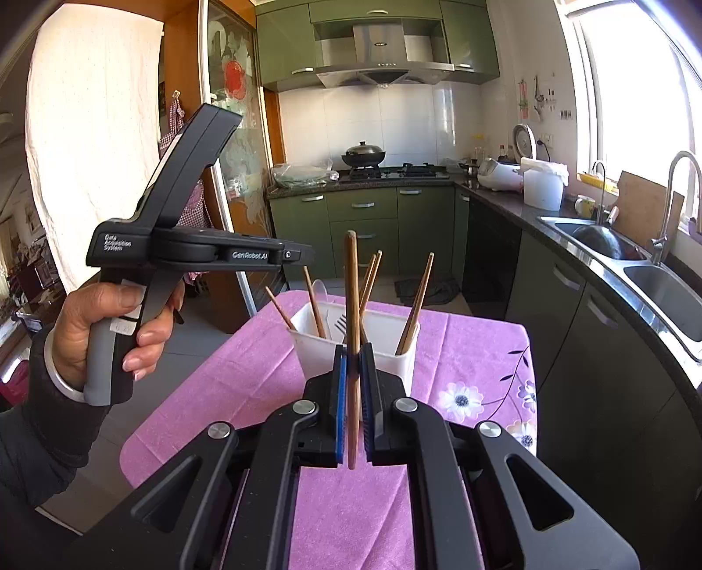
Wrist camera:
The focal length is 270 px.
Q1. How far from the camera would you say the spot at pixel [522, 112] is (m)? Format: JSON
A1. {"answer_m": 1.27}

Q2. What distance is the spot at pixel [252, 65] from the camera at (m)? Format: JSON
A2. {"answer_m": 1.34}

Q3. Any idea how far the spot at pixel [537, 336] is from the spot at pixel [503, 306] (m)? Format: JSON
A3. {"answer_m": 0.32}

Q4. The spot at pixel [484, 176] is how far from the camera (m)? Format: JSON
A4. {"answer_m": 1.26}

